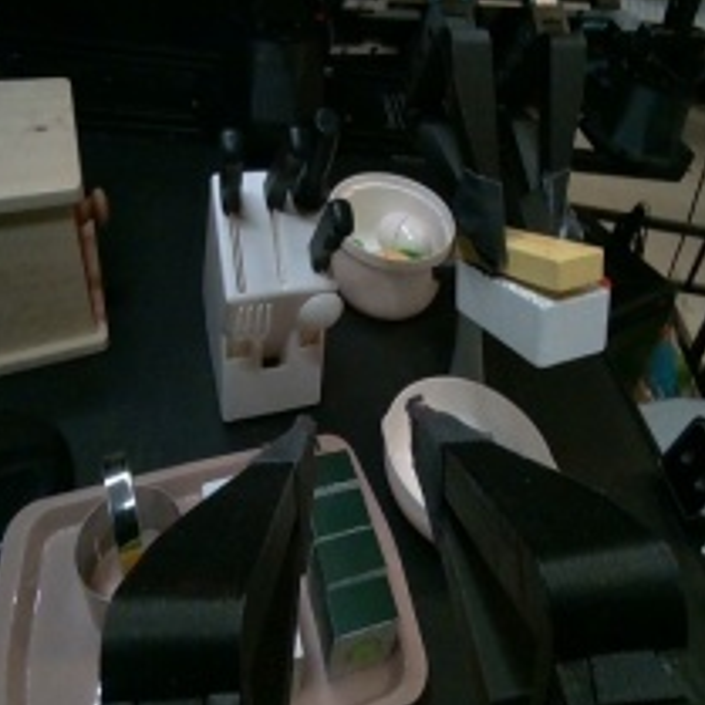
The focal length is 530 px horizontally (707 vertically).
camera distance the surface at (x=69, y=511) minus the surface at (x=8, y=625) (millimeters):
44
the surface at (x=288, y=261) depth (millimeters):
328
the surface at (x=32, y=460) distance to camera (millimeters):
328
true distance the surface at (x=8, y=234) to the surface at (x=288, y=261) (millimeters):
180
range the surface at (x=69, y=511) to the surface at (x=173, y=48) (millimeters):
565
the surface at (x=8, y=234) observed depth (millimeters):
334
